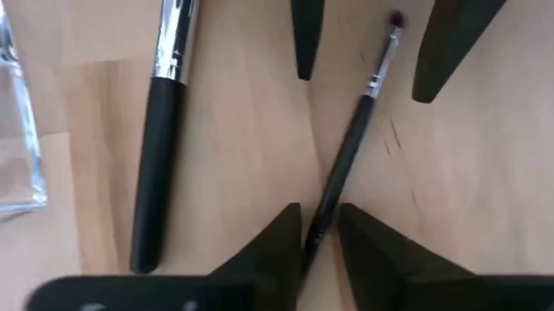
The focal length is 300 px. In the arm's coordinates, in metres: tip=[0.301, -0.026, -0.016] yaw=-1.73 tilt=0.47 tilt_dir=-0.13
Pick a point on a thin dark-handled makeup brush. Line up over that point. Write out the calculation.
Thin dark-handled makeup brush: at (353, 137)
Spot straight below the gripper: (322, 219)
Gap right in the image ~ 0.009 m
Gap up in the image ~ 0.028 m
Image right, in the arm's axes = (cos(yaw), sin(yaw)) = (cos(-1.73), sin(-1.73)) = (-0.159, -0.987)
Image up, in the arm's axes = (-sin(yaw), cos(yaw)) = (0.987, -0.159)
Move = gap right * image right + gap up * image up = 0.009 * (-0.159, -0.987) + 0.028 * (0.987, -0.159) = (0.026, -0.013) m
Goal = tip + move = (0.301, -0.026) + (0.026, -0.013) = (0.327, -0.039) m
Length of the move = sqrt(0.026**2 + (-0.013)**2) = 0.029 m
Lined up to begin with (within 0.02 m)? 0.029 >= 0.02, so no
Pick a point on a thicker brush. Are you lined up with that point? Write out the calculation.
Thicker brush: at (161, 156)
Spot straight below the gripper: (322, 219)
Gap right in the image ~ -0.052 m
Gap up in the image ~ 0.020 m
Image right, in the arm's axes = (cos(yaw), sin(yaw)) = (cos(-1.73), sin(-1.73)) = (-0.159, -0.987)
Image up, in the arm's axes = (-sin(yaw), cos(yaw)) = (0.987, -0.159)
Move = gap right * image right + gap up * image up = -0.052 * (-0.159, -0.987) + 0.020 * (0.987, -0.159) = (0.028, 0.048) m
Goal = tip + move = (0.301, -0.026) + (0.028, 0.048) = (0.329, 0.022) m
Length of the move = sqrt(0.028**2 + 0.048**2) = 0.056 m
Lined up (within 0.02 m)? 0.056 >= 0.02, so no
